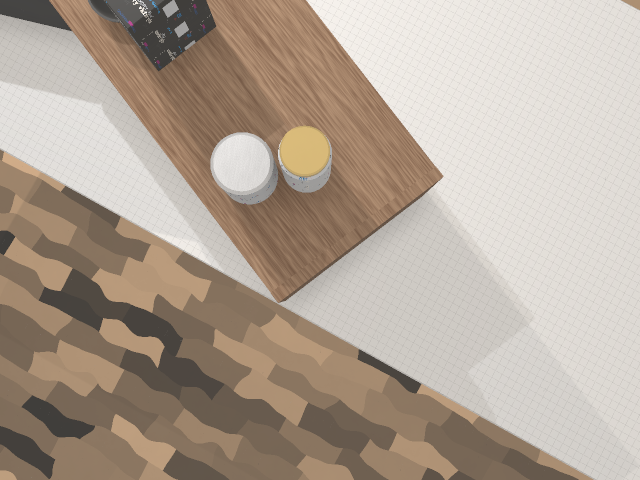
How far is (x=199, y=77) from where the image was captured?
105.9 centimetres

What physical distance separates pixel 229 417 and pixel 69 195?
2.387 feet

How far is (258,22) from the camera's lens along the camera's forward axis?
106.4 centimetres

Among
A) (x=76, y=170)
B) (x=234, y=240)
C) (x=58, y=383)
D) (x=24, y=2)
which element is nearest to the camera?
(x=234, y=240)

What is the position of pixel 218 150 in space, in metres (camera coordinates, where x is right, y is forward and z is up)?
(-0.118, 0.942, 0.104)

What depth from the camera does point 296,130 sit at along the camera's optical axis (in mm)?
911

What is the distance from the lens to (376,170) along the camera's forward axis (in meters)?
1.052

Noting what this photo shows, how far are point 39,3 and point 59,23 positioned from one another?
8.8 cm

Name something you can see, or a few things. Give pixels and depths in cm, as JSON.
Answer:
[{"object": "jar", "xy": [305, 158], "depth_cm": 90.9}]

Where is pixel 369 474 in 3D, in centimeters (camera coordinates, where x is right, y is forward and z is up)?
(12.9, 212.1, -61.3)

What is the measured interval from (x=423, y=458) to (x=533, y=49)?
1.208 m

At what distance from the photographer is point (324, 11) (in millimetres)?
1298

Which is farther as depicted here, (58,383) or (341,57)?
(58,383)

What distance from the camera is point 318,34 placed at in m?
1.063

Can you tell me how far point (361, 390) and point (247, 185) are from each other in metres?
1.294

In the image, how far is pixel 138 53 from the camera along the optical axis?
1061 millimetres

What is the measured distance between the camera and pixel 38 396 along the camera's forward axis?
2133 mm

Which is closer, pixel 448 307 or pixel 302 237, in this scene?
pixel 302 237
